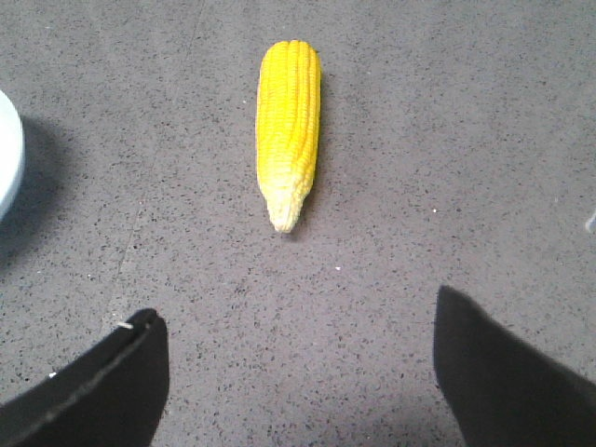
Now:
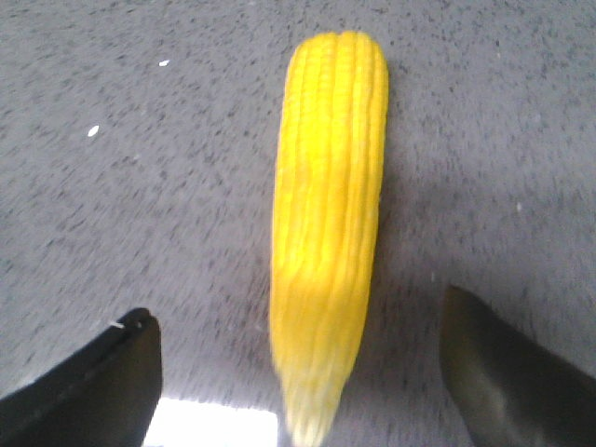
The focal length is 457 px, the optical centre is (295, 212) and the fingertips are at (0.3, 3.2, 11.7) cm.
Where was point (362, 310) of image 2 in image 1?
[312, 155]
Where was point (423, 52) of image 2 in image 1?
[343, 67]
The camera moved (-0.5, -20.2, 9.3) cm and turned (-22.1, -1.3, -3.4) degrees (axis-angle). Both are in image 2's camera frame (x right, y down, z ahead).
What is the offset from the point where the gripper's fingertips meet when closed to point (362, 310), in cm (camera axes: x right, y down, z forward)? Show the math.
Match in image 1: (312, 155)
Lens distortion: small
Corrected for the turn = (312, 155) rotated by (22.1, 1.3, 3.4) degrees = (335, -42)
Parallax in y = -42 - 310 = -352 px
Pixels from centre = -42 - 212 = -254 px
Depth = (focal length · move down - pixels from centre · move ahead) / parallax = (457 · (-20.2) - (-254) · 9.3) / (-352) = (-9231.4 - (-2362.2)) / (-352) = -6869.2 / (-352) = 19.5 cm
Right of the camera = (x - centre x) · depth / focal length = (362 - 295) · 19.5 / 457 = 2.9 cm
Down from the camera = (y - centre y) · depth / focal length = (310 - 212) · 19.5 / 457 = 4.2 cm
Offset = (right, down, depth) - fingertips = (2.9, 4.2, 19.5) - (0.3, 3.2, 11.7) = (2.6, 1.0, 7.8) cm
Between the fingers? no
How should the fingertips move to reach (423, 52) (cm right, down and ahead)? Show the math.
Match in image 1: (343, 67)
Lens distortion: small
Corrected for the turn = (343, 67) rotated by (22.1, 1.3, 3.4) degrees = (383, -164)
Parallax in y = -164 - 52 = -216 px
Pixels from centre = -164 - 212 = -376 px
Depth = (focal length · move down - pixels from centre · move ahead) / parallax = (457 · (-20.2) - (-376) · 9.3) / (-216) = (-9231.4 - (-3496.8)) / (-216) = -5734.6 / (-216) = 26.5 cm
Right of the camera = (x - centre x) · depth / focal length = (423 - 295) · 26.5 / 457 = 7.4 cm
Down from the camera = (y - centre y) · depth / focal length = (52 - 212) · 26.5 / 457 = -9.3 cm
Offset = (right, down, depth) - fingertips = (7.4, -9.3, 26.5) - (0.3, 3.2, 11.7) = (7.1, -12.5, 14.8) cm
Between the fingers? no
